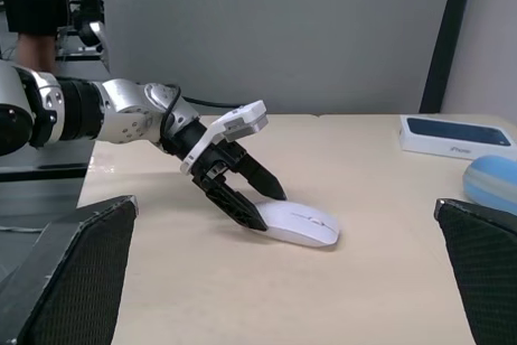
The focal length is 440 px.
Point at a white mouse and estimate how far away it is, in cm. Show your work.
Position in the image: (297, 224)
Endpoints: (261, 215), (339, 233)
Apparent span = √((339 - 261)² + (233 - 215)²) = 80 px
True span ≈ 8.8 cm
Depth = focal length · true span / apparent span = 440 · 8.8 / 80 = 48.4 cm
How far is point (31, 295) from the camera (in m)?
0.061
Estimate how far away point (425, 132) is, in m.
0.715
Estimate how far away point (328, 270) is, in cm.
43.7
